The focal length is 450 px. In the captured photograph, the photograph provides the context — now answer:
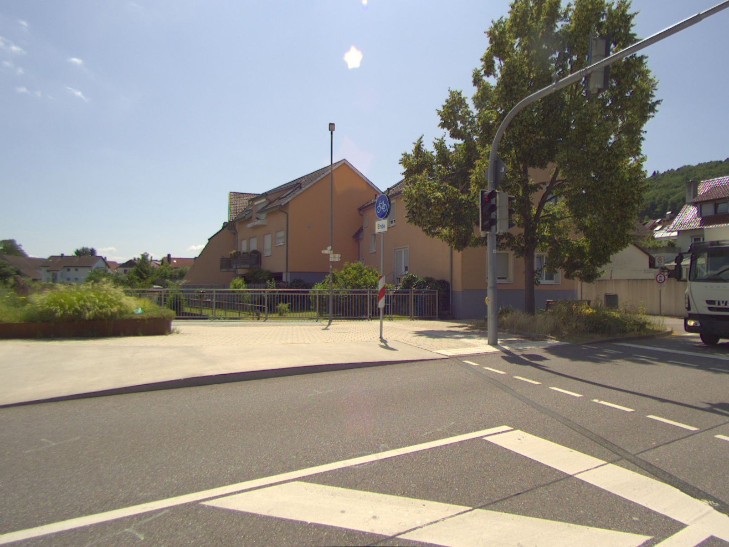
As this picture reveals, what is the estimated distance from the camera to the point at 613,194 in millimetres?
12692

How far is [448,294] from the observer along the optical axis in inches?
839

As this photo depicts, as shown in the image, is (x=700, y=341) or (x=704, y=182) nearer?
(x=700, y=341)

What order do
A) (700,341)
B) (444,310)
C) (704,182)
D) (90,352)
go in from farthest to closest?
1. (704,182)
2. (444,310)
3. (700,341)
4. (90,352)

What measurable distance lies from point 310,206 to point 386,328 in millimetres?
19820

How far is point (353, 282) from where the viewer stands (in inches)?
826

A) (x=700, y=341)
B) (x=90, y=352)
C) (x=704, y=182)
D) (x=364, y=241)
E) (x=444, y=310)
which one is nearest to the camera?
(x=90, y=352)

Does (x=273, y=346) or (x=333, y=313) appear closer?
(x=273, y=346)

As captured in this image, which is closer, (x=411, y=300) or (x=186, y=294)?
(x=411, y=300)

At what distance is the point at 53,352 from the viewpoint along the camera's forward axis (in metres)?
7.82

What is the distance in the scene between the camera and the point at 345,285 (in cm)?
2102

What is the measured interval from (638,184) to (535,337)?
5.56 m

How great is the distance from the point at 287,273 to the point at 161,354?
23615mm

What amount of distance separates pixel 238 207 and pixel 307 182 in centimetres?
1177

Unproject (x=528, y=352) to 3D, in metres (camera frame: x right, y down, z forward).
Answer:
(3.27, 1.50, 8.88)

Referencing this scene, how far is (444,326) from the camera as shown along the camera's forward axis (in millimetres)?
14023

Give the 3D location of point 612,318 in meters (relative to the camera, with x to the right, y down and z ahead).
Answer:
(7.19, 1.26, 12.90)

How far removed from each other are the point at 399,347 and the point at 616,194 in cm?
824

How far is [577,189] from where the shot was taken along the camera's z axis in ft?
47.6

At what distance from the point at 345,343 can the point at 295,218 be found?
22884 millimetres

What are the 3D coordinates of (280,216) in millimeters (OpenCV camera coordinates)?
(-5901, -3883, 31845)

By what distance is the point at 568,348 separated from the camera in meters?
9.21

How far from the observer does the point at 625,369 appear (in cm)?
747
